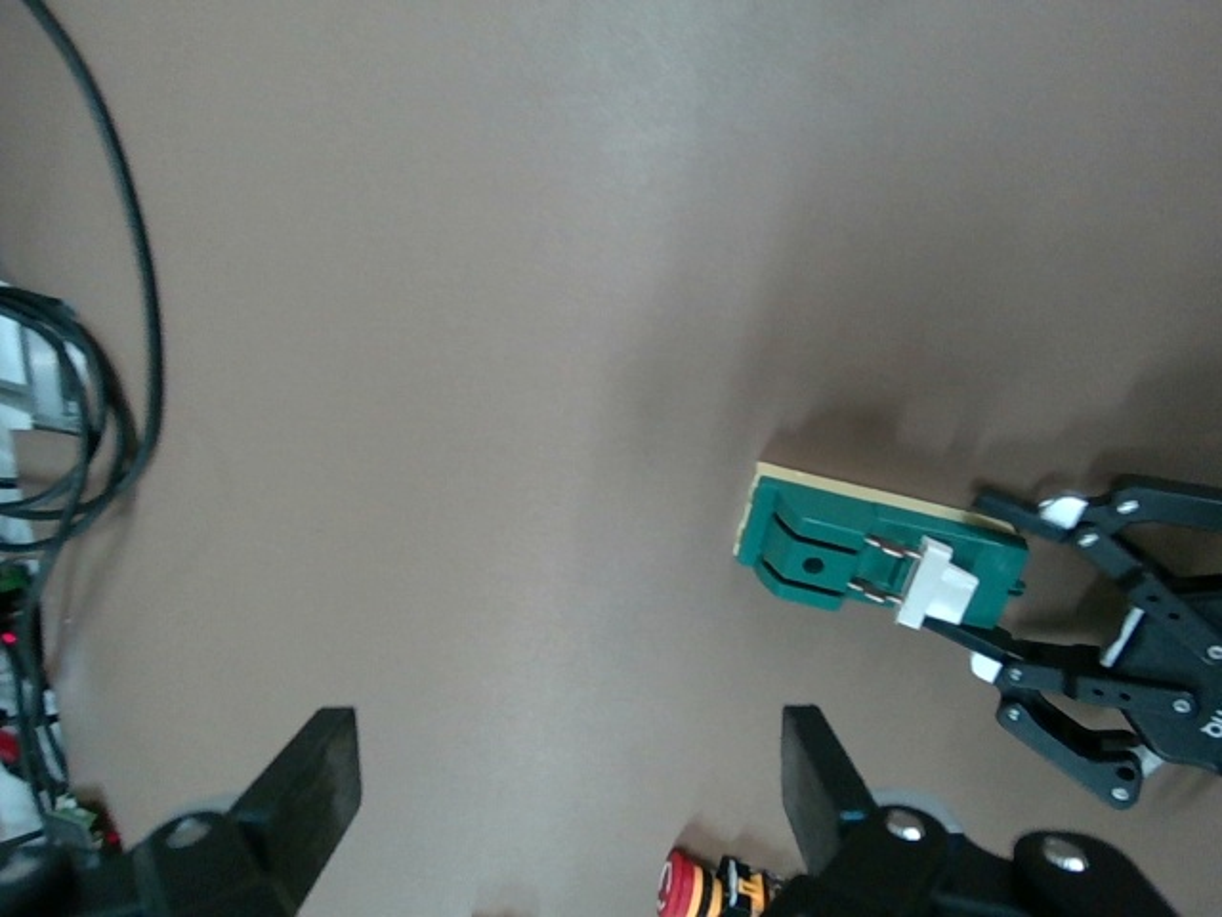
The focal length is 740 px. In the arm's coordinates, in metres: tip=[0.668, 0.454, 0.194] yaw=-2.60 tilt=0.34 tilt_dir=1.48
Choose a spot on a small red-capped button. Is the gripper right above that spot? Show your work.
Small red-capped button: at (716, 887)
Where the gripper would land: (674, 429)
Offset right in the picture ~ 0.032 m
Offset up in the picture ~ -0.286 m
Picture right, in the arm's axes = (cos(yaw), sin(yaw)) = (cos(-2.60), sin(-2.60)) = (-0.857, -0.516)
Picture up, in the arm's axes = (-sin(yaw), cos(yaw)) = (0.516, -0.857)
Move = offset right * picture right + offset up * picture up = 0.032 * (-0.857, -0.516) + (-0.286) * (0.516, -0.857) = (-0.175, 0.229) m
Goal = tip + move = (0.668, 0.454) + (-0.175, 0.229) = (0.493, 0.683) m
Distance to move = sqrt((-0.175)**2 + 0.229**2) = 0.288 m
Lined up (within 0.02 m)? 0.288 >= 0.02, so no
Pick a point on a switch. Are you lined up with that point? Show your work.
Switch: at (841, 556)
Where the gripper would land: (674, 429)
Offset right in the picture ~ 0.075 m
Offset up in the picture ~ -0.037 m
Picture right, in the arm's axes = (cos(yaw), sin(yaw)) = (cos(-2.60), sin(-2.60)) = (-0.857, -0.516)
Picture up, in the arm's axes = (-sin(yaw), cos(yaw)) = (0.516, -0.857)
Move = offset right * picture right + offset up * picture up = 0.075 * (-0.857, -0.516) + (-0.037) * (0.516, -0.857) = (-0.083, -0.007) m
Goal = tip + move = (0.668, 0.454) + (-0.083, -0.007) = (0.585, 0.447) m
Distance to move = sqrt((-0.083)**2 + (-0.007)**2) = 0.083 m
Lined up (within 0.02 m)? 0.083 >= 0.02, so no
